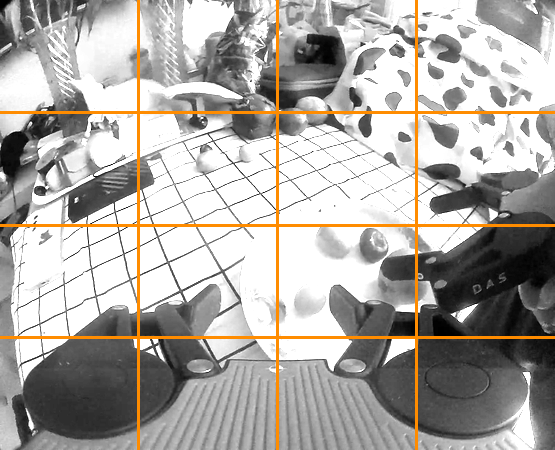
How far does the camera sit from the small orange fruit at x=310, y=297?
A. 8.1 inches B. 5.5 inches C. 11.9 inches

A

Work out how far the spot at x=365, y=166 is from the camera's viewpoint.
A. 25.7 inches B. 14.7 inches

B

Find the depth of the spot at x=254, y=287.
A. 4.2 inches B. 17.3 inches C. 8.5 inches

C

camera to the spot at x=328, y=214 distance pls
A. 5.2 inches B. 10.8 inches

B

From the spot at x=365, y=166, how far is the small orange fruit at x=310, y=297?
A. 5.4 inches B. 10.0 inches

B

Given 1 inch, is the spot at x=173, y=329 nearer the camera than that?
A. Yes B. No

B

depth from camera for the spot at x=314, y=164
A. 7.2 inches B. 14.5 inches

B

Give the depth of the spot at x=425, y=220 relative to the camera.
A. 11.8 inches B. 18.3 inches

A

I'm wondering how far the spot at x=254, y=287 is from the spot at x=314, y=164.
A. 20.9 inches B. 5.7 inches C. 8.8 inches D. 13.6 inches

C

